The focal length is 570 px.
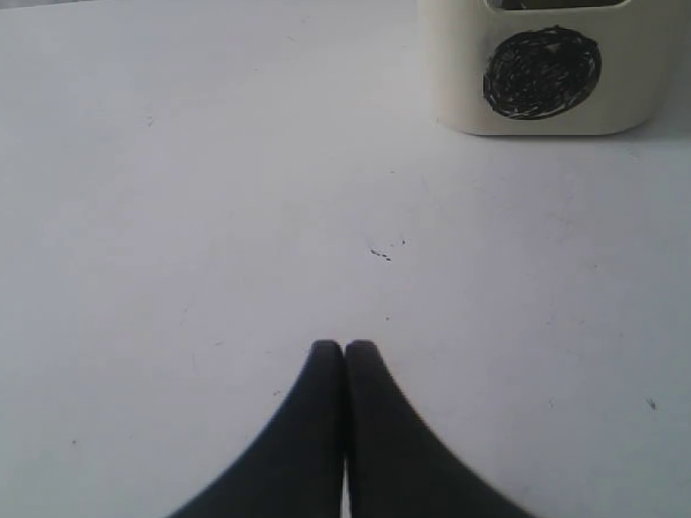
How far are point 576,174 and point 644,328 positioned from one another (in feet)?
0.395

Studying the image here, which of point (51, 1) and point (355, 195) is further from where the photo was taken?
point (51, 1)

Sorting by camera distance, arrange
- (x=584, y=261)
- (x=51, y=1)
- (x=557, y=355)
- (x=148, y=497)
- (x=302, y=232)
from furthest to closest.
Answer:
(x=51, y=1) → (x=302, y=232) → (x=584, y=261) → (x=557, y=355) → (x=148, y=497)

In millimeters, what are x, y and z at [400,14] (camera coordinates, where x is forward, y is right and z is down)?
(575, 57, -251)

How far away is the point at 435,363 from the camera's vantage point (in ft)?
0.890

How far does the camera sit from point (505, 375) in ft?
0.862

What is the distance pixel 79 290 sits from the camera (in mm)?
334

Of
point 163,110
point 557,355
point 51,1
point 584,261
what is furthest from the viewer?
point 51,1

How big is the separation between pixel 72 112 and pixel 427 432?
51.2 cm

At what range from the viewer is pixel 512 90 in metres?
0.356

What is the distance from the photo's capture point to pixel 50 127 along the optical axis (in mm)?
481

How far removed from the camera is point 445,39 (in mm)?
343

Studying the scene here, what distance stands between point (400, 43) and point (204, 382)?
0.381m

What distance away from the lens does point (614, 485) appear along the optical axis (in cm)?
22.5

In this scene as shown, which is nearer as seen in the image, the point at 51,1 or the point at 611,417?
the point at 611,417

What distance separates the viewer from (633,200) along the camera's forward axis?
33.5 cm

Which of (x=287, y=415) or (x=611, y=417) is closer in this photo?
(x=287, y=415)

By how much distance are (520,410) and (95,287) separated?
242mm

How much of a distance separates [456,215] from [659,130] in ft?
0.511

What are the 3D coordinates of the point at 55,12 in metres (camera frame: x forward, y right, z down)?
(0.705, -0.367, -0.313)

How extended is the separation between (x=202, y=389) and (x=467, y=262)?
154 mm

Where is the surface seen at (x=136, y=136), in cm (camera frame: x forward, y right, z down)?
(45.5, -16.9, -9.9)

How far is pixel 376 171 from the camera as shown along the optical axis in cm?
38.5
